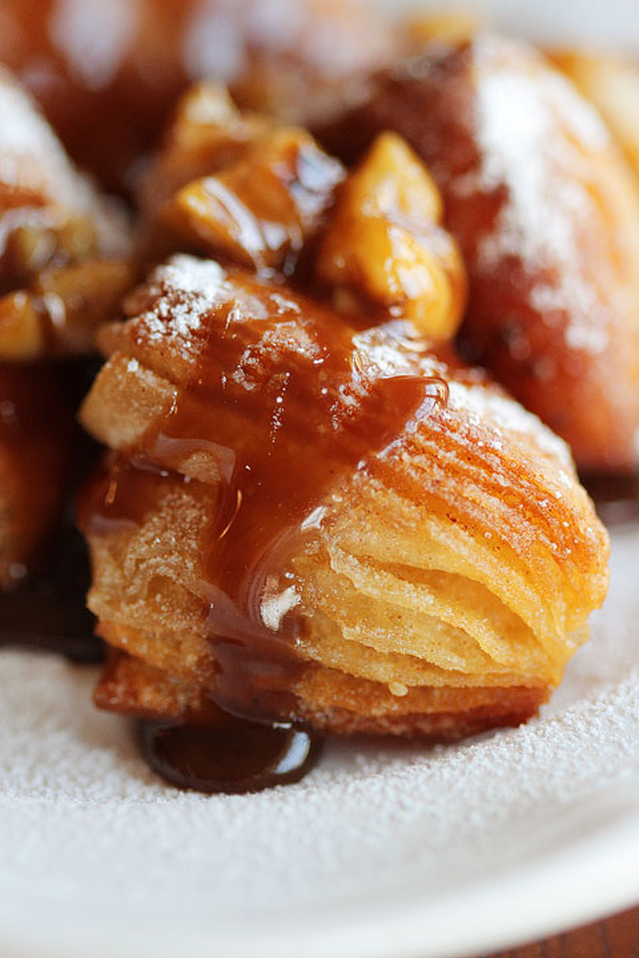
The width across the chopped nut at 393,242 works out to 0.5 inches.
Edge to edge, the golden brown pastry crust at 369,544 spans 1.9 inches.
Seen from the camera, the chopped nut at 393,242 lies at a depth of 6.0 inches.
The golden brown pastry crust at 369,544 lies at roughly 5.3 inches from the camera.
